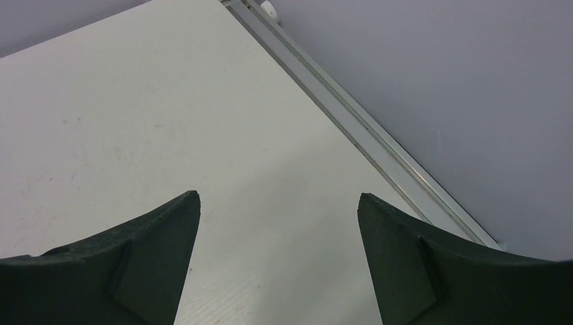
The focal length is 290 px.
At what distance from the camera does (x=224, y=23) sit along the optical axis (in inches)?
17.85

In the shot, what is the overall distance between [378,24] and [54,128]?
1.336ft

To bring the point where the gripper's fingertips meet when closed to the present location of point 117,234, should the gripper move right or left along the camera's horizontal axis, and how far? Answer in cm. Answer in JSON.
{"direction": "left", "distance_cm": 4.8}

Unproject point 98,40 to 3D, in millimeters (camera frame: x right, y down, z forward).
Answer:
(-280, -184, 438)

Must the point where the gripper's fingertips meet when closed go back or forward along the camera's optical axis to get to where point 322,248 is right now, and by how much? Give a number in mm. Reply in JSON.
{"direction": "forward", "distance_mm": 139}

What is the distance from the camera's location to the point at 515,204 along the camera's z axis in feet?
0.93

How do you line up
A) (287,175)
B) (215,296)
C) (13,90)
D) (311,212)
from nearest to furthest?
(215,296) → (311,212) → (287,175) → (13,90)

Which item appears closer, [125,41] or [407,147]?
[407,147]

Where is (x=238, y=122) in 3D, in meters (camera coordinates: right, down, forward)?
(-0.056, -0.048, 0.362)

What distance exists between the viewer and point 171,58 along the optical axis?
1.370 feet

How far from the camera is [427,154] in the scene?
353 millimetres

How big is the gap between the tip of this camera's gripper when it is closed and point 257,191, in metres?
0.17

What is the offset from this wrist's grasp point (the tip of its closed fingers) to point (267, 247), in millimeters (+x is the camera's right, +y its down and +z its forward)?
(-14, 66, 140)

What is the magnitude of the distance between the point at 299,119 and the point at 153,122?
0.593ft

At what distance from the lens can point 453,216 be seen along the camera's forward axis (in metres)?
0.32

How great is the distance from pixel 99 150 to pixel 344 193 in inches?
11.41

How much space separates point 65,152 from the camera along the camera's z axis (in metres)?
0.34

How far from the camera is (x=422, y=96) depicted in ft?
1.04

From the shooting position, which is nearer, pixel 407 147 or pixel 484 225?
pixel 484 225

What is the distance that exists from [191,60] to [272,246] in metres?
0.29

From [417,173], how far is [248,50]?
0.929 ft

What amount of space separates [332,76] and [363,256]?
269mm

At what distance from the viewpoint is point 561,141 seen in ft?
0.73

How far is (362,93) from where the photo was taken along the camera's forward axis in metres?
0.40

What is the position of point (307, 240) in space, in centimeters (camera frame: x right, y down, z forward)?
(2.3, 7.8, 29.2)

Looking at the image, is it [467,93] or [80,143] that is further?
[80,143]

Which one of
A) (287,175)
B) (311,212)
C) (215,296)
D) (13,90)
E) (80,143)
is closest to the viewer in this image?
(215,296)
